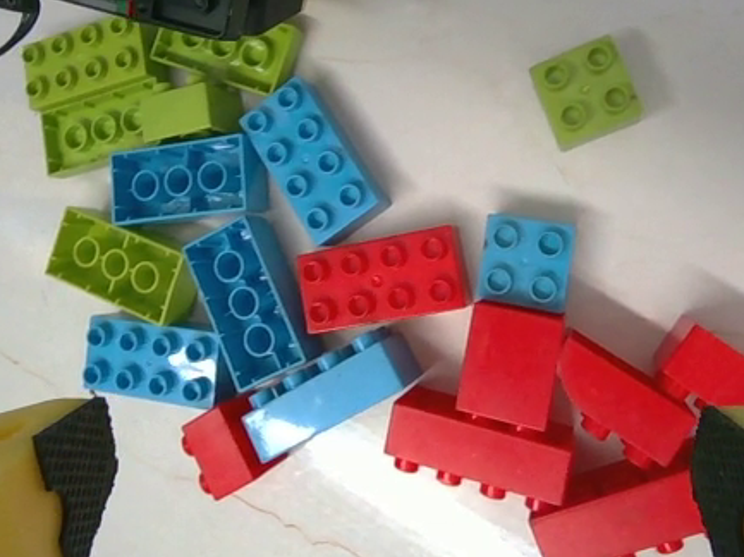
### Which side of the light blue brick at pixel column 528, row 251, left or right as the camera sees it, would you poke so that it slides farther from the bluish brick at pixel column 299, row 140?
Left.

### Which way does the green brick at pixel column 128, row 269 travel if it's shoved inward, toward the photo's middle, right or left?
Right.

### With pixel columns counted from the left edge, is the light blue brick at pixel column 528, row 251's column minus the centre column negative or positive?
Positive.

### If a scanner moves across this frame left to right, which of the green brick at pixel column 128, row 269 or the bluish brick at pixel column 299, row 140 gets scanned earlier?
The green brick.

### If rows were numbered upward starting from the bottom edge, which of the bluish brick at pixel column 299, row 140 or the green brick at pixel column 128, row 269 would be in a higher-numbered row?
The bluish brick.

